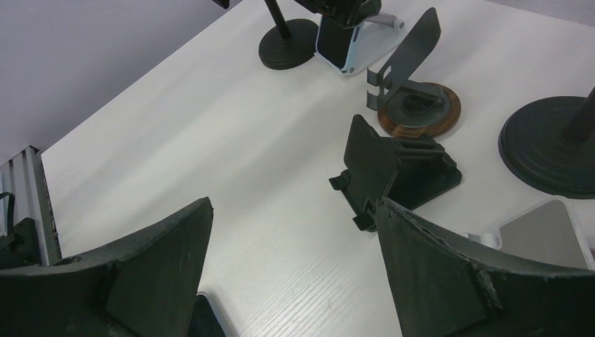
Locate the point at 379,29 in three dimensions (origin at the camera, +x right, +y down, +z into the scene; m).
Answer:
(0.125, -0.209, 0.449)

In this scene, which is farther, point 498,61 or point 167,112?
point 167,112

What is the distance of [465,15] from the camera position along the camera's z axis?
1.423 ft

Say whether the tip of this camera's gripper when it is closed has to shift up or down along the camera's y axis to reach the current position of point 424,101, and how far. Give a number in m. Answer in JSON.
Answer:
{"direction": "up", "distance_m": 0.097}

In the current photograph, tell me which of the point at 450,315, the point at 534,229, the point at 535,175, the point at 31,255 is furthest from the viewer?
the point at 31,255

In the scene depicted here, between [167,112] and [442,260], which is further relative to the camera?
[167,112]

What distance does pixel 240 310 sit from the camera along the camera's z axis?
313 mm

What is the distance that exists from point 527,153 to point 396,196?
0.135 metres

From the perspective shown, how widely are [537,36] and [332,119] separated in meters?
0.274

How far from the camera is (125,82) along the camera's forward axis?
0.667 metres

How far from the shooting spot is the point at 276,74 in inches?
19.44

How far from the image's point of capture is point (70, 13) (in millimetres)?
545

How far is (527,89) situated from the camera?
0.342 meters

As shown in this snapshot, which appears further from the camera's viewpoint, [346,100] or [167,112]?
[167,112]

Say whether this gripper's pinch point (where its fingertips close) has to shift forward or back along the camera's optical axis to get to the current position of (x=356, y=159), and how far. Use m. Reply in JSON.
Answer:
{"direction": "forward", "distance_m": 0.143}

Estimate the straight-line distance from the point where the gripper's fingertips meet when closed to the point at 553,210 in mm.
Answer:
173

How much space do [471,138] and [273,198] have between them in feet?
0.768

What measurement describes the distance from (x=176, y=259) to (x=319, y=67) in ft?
1.379

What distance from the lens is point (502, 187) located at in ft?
0.971

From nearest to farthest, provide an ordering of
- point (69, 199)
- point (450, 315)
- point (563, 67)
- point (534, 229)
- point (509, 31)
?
point (450, 315)
point (534, 229)
point (563, 67)
point (509, 31)
point (69, 199)

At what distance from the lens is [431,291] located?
8.7 centimetres

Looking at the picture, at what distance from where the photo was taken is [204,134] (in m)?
0.472

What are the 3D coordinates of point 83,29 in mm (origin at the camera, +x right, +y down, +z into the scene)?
(-402, -265, 570)

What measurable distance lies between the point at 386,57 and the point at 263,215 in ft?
0.929

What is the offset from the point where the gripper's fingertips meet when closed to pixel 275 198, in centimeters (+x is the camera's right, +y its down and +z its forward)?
(-2.4, 1.8, 22.2)

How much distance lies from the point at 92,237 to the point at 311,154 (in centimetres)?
33.7

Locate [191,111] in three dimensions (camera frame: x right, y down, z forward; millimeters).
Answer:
(-176, -99, 513)
